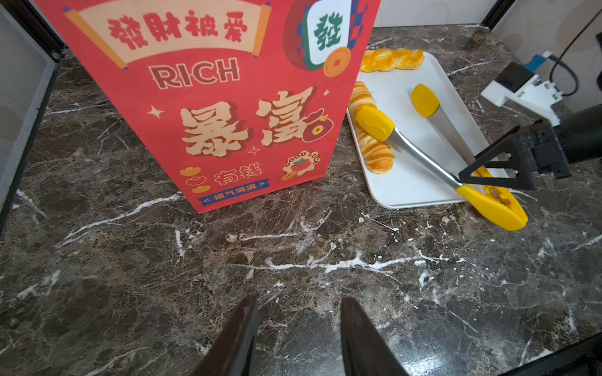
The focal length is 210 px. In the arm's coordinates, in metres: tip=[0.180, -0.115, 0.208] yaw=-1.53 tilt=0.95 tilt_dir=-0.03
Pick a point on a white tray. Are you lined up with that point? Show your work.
White tray: at (408, 187)
Spot straight below the gripper: (285, 305)
Error right in the picture ≈ 0.212 m
Error up in the picture ≈ 0.169 m
Picture right, in the arm's axes = (cos(yaw), sin(yaw)) = (cos(-1.53), sin(-1.53)) = (0.041, -0.999)
Picture up, in the arm's axes = (-sin(yaw), cos(yaw)) = (0.999, 0.041)
Move = error right × picture right + error up × picture up = 0.212 × (0.041, -0.999) + 0.169 × (0.999, 0.041) = (0.178, -0.205) m
New position = tip + move = (0.180, -0.115) + (0.178, -0.205) = (0.358, -0.320) m
Distance to move = √(0.178² + (-0.205)²) = 0.271 m
Lined up (within 0.02 m)? 0.271 ≥ 0.02, so no
